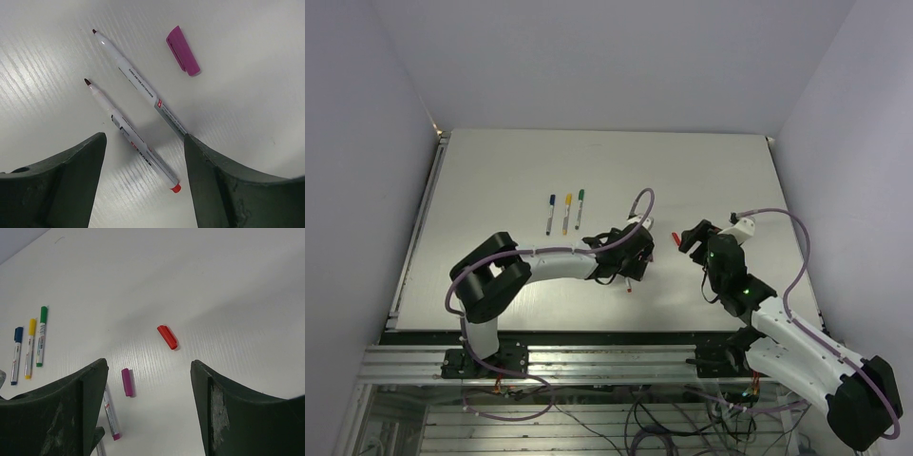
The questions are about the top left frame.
[request] Hey, how wide's the magenta cap at [183, 50]? Answer in a sentence.
[reply] The breadth of the magenta cap at [183, 50] is about 0.015 metres.
[request] Can you estimate how long the magenta cap at [183, 50] is? Answer in a sentence.
[reply] The real-world length of the magenta cap at [183, 50] comes to approximately 0.042 metres.
